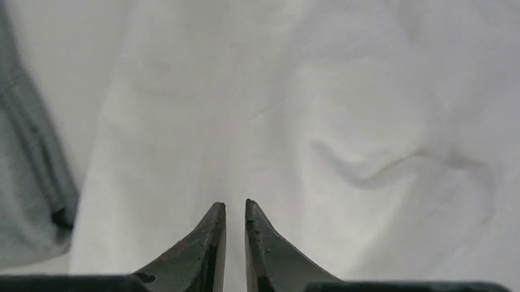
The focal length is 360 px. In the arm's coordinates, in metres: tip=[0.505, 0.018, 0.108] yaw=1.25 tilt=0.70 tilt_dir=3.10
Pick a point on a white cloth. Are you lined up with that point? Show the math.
White cloth: pixel (300, 81)
Where the gripper would land if lowered vertically: (266, 166)
Gap right in the image ≈ 0.020 m
Gap up in the image ≈ 0.054 m
Image right, in the arm's axes = (cos(yaw), sin(yaw)) = (cos(1.25), sin(1.25)) = (0.315, 0.949)
Image up, in the arm's axes = (-sin(yaw), cos(yaw)) = (-0.949, 0.315)
Move = gap right * image right + gap up * image up = 0.020 * (0.315, 0.949) + 0.054 * (-0.949, 0.315) = (-0.045, 0.036) m
Goal = tip + move = (0.505, 0.018) + (-0.045, 0.036) = (0.460, 0.054) m
Distance to move = sqrt((-0.045)^2 + 0.036^2) = 0.058 m
Lined up (within 0.02 m)? 0.058 >= 0.02, so no
